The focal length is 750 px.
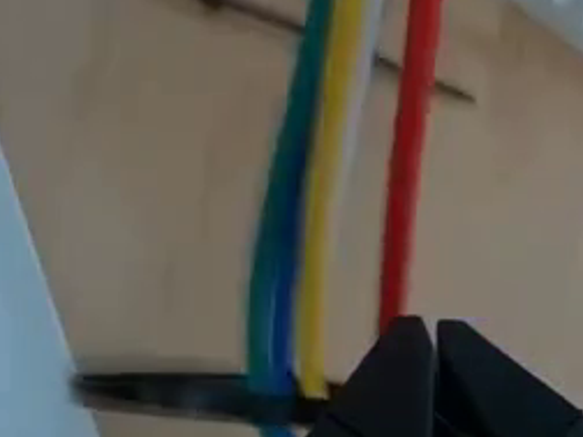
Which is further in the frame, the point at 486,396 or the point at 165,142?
the point at 165,142

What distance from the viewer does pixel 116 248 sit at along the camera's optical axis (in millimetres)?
208

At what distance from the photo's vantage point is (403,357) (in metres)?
0.087

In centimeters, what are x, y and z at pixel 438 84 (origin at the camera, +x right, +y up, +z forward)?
(5.1, 4.7, 25.9)

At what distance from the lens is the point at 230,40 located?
24.0 centimetres

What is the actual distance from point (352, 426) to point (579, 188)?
21.7 cm

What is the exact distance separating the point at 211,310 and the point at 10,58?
91 millimetres

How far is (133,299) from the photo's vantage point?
0.205 meters

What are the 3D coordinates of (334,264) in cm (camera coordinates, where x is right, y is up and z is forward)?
(1.3, -1.4, 22.5)

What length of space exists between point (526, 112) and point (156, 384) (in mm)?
161

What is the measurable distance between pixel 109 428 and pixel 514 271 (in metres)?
0.134

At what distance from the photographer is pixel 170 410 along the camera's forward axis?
198 millimetres

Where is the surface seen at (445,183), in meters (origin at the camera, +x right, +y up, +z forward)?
(0.051, 0.011, 0.247)

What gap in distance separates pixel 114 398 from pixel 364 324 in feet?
0.239

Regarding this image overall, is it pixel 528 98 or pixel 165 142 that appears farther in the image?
pixel 528 98

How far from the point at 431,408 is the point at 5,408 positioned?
5.50 inches

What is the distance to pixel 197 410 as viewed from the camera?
0.197 metres

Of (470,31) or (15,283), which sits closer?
(15,283)

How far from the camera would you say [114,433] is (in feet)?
0.630

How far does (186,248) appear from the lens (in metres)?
0.214

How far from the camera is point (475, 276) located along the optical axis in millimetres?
238

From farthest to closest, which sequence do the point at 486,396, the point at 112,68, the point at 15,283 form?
the point at 112,68 > the point at 15,283 > the point at 486,396

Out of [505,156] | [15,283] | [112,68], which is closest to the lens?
[15,283]
